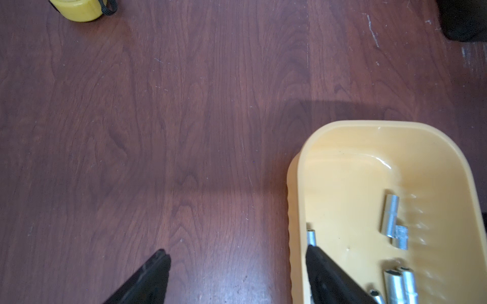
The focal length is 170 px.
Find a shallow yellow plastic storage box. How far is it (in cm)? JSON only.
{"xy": [359, 160], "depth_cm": 21.9}
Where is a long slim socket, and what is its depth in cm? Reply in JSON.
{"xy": [388, 228], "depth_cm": 20.2}
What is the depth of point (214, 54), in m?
0.235
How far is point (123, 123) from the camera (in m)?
0.212
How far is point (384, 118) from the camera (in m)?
0.235
